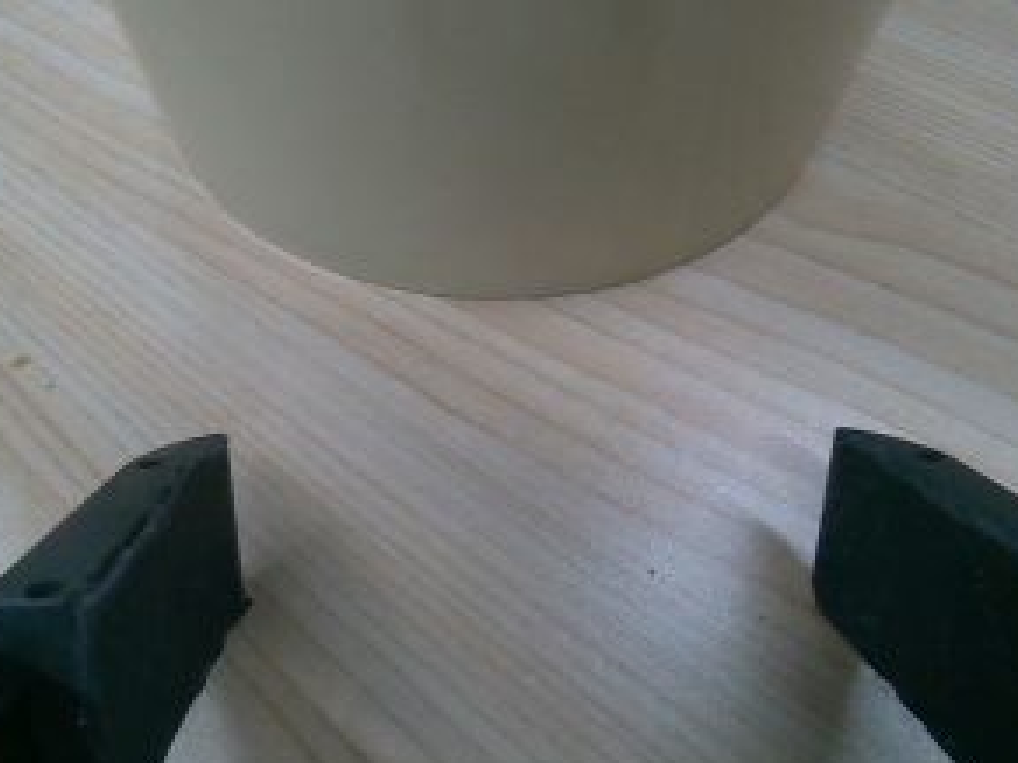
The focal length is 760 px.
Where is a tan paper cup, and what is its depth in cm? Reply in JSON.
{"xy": [467, 148], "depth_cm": 10.0}
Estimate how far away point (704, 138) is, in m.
0.106
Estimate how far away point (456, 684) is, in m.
0.096
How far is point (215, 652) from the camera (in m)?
0.087
